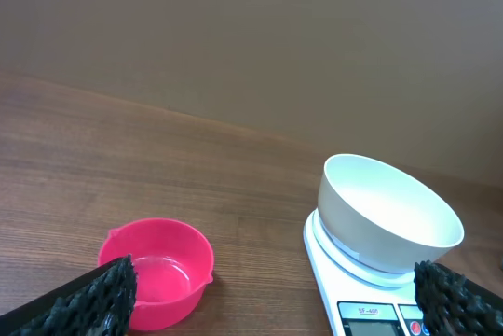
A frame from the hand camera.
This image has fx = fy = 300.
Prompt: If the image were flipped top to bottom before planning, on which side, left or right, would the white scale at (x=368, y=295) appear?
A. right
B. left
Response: A.

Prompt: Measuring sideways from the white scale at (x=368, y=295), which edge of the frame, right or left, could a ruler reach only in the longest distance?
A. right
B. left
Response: B.

